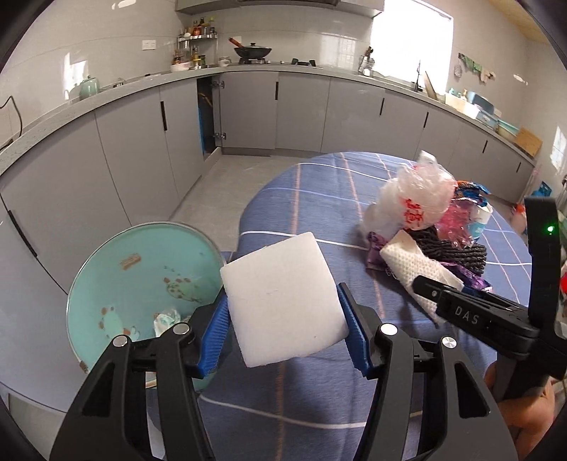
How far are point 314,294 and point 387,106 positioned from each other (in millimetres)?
1789

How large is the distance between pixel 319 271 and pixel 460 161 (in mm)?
2328

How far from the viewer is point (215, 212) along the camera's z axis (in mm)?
1215

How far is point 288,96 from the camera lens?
1.40 meters

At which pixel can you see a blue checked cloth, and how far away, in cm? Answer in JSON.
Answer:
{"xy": [319, 199], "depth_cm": 29.7}

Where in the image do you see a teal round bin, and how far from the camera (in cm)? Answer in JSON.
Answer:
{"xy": [141, 277], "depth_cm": 29.6}

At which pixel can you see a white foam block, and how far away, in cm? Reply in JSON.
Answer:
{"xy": [283, 298], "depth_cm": 9.6}

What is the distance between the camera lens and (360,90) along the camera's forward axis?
129.8cm

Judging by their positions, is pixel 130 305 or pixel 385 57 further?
pixel 385 57

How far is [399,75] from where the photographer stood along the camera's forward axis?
1.54 meters

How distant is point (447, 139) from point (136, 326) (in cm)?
228.5

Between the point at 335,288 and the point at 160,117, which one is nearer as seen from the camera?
the point at 335,288

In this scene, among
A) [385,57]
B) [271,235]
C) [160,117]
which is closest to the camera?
[271,235]

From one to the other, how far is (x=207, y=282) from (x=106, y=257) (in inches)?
6.35

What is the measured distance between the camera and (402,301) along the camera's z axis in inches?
7.45

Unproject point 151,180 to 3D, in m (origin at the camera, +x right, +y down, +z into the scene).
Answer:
(-0.587, -0.232, 0.821)

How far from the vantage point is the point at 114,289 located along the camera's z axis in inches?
9.92

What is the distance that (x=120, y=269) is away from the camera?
259 mm

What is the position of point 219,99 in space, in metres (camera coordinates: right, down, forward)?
(-0.504, -1.040, 1.423)

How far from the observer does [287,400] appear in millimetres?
122
